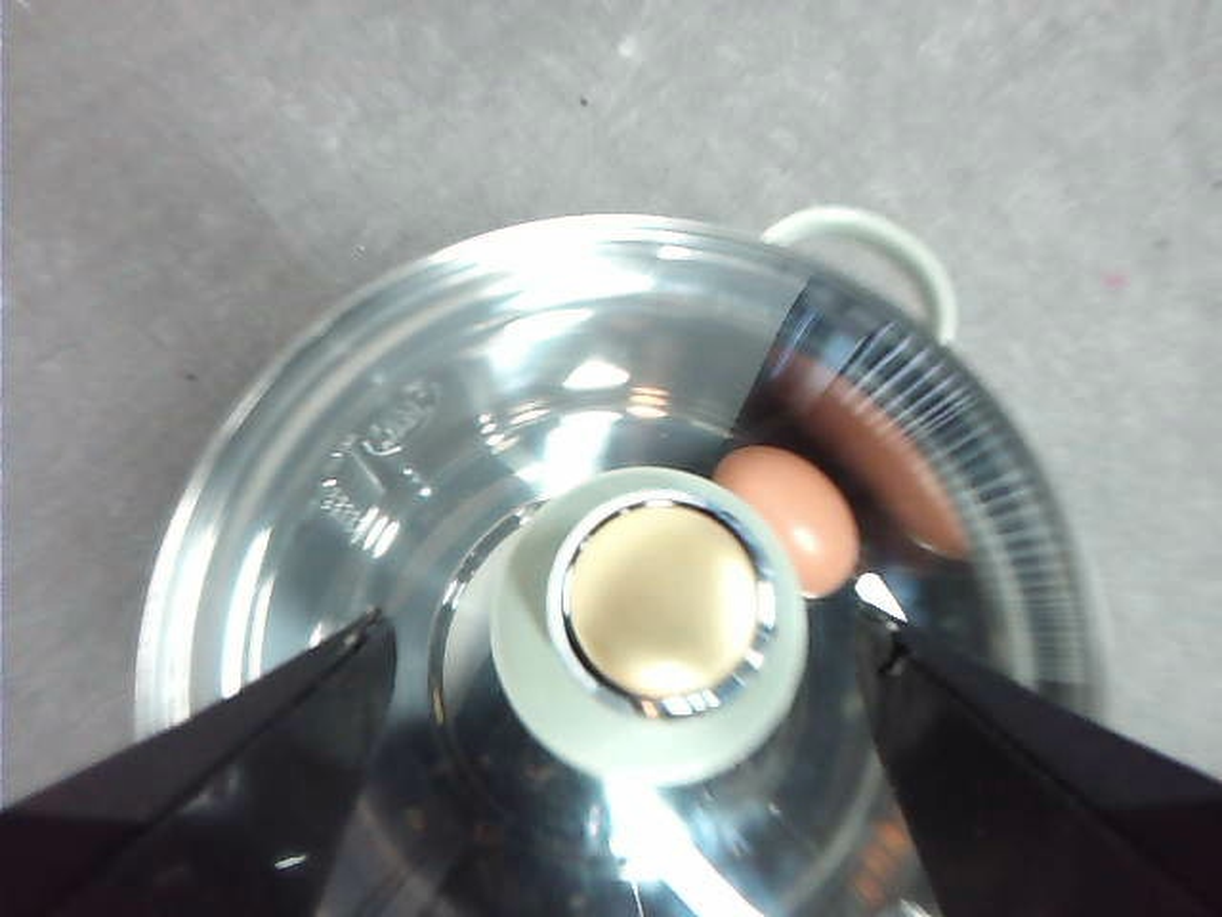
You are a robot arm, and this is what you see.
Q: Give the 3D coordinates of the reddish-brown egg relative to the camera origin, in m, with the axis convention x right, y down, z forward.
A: (0.056, 0.018, 0.290)
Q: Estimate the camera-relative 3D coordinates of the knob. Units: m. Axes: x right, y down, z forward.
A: (0.007, 0.032, 0.173)
